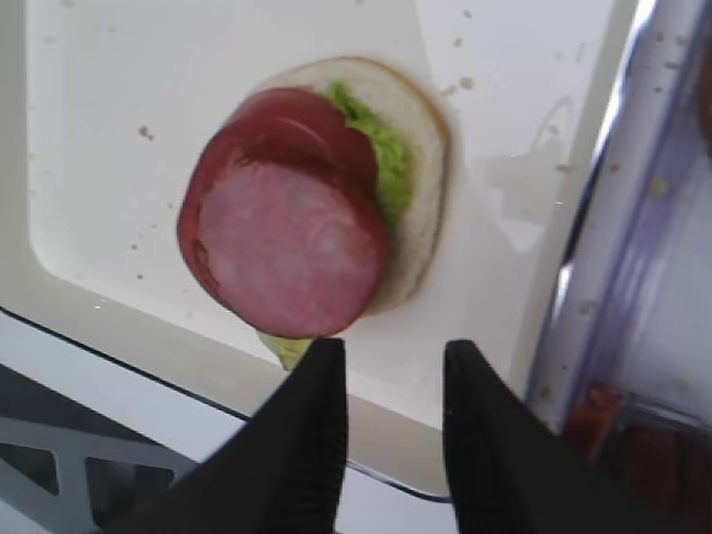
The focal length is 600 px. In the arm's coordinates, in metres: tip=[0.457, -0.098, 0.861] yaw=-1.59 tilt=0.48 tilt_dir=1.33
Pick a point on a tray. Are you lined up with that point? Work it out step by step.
Tray: at (145, 42)
Where the gripper would land: (515, 257)
Error right in the picture ≈ -0.148 m
Error up in the picture ≈ 0.066 m
Picture right, in the arm's axes = (cos(yaw), sin(yaw)) = (cos(-1.59), sin(-1.59)) = (-0.019, -1.000)
Picture up, in the arm's axes = (-sin(yaw), cos(yaw)) = (1.000, -0.019)
Move = error right × picture right + error up × picture up = -0.148 × (-0.019, -1.000) + 0.066 × (1.000, -0.019) = (0.069, 0.147) m
Target = tip + move = (0.457, -0.098) + (0.069, 0.147) = (0.526, 0.049) m
Distance to move = √(0.069² + 0.147²) = 0.162 m
Lined up (within 0.02 m)? 0.162 ≥ 0.02, so no
